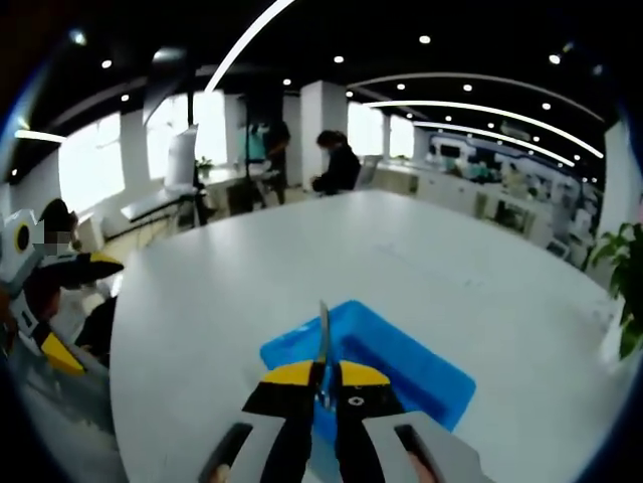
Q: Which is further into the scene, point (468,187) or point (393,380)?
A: point (468,187)
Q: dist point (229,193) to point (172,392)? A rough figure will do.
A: approx. 2586mm
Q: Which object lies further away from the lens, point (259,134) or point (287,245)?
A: point (259,134)
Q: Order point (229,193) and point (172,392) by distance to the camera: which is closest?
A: point (172,392)
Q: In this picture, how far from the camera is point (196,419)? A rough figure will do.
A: approx. 140mm
